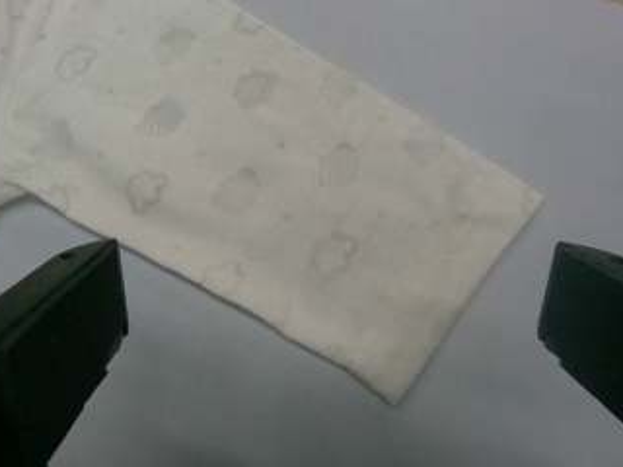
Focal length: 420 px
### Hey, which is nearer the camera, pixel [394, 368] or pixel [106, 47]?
pixel [394, 368]

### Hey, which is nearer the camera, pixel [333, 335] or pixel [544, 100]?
pixel [333, 335]

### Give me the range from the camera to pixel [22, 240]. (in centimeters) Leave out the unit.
14.6

